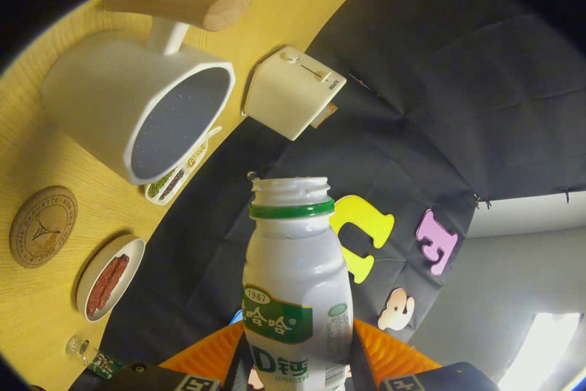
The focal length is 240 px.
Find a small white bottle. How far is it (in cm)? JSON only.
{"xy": [296, 280], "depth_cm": 8.7}
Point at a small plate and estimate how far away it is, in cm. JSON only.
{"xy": [127, 245], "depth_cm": 28.9}
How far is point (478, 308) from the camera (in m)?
1.206
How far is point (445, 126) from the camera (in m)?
0.707
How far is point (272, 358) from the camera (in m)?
0.096
